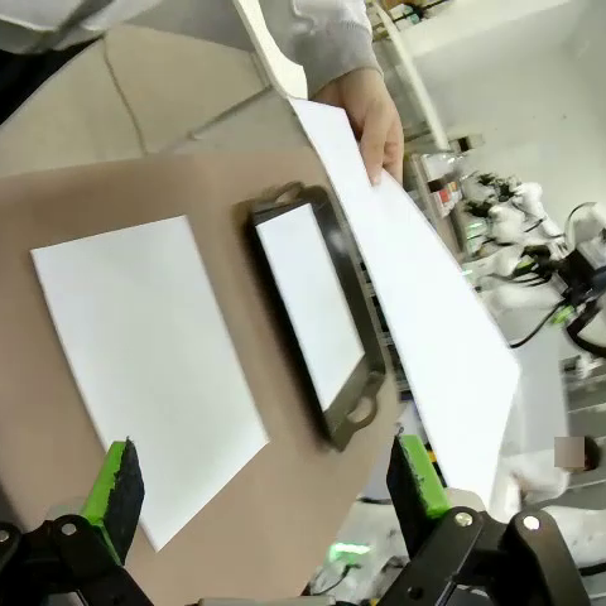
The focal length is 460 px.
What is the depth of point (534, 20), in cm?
298.8
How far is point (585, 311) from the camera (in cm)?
53.3
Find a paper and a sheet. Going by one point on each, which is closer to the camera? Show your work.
Paper: pixel (133, 306), depth ≈ 43.1 cm
Sheet: pixel (301, 264), depth ≈ 71.0 cm
Depths: 43.1 < 71.0
Closer: paper
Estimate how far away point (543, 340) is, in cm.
200.3
